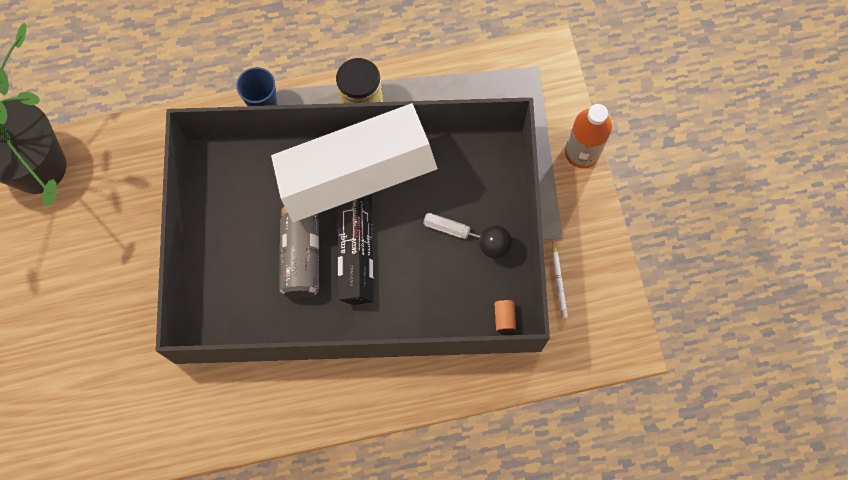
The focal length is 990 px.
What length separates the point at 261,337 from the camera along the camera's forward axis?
1.627 m

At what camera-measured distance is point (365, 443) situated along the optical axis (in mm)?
2502

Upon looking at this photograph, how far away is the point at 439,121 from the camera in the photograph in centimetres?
168.6

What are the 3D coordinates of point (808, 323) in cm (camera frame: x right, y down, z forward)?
(100.5, 21.8, 258.5)

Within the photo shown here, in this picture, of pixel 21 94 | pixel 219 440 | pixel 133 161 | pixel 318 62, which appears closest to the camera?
pixel 21 94

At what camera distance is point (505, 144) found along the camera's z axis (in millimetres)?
1722

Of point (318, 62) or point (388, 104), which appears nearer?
point (388, 104)

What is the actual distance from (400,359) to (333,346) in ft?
0.495

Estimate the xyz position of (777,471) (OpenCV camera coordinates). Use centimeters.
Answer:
(88.6, 58.0, 247.8)

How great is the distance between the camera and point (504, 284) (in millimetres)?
1651

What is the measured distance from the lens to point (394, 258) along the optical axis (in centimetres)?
166.4

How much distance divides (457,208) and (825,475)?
54.68 inches

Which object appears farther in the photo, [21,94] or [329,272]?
[329,272]

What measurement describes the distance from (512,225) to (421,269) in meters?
0.173

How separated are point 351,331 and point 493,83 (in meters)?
0.509

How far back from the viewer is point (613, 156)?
8.922ft

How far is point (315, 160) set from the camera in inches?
62.17
